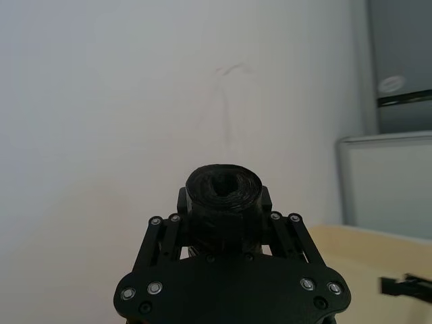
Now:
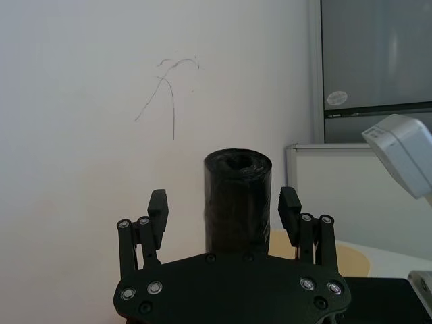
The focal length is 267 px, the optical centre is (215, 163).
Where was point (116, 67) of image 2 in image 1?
[176, 81]
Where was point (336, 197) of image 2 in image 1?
[396, 190]
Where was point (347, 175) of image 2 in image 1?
[407, 166]
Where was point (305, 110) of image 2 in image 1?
[356, 100]
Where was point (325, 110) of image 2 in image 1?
[378, 98]
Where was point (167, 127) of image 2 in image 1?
[222, 131]
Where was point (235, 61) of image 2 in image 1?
[282, 60]
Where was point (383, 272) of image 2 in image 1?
out of view
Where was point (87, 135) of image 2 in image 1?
[155, 144]
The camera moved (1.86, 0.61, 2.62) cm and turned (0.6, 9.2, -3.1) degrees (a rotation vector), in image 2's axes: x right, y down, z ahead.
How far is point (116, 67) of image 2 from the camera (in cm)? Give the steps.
Same point in image 1: (176, 81)
Lens distortion: small
With the camera's turn undone = (176, 81) rotated by (-0.6, -9.2, 3.1) degrees = (136, 78)
Shift in x = 136 - 116 = 20 px
Pixels from centre = 136 - 215 = -79 px
Depth = (focal length * move right - pixels from centre * move ahead) / shift = (267 * 1.86 - (-79) * 2.62) / 20 = (496.62 - (-206.98)) / 20 = 703.6 / 20 = 35.2 cm
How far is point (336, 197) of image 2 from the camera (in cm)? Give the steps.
Same point in image 1: (396, 190)
Lens distortion: small
With the camera's turn undone = (396, 190) rotated by (-0.6, -9.2, 3.1) degrees = (338, 198)
Shift in x = 338 - 336 = 2 px, too small to triangulate
Estimated depth ≈ 73.9 cm
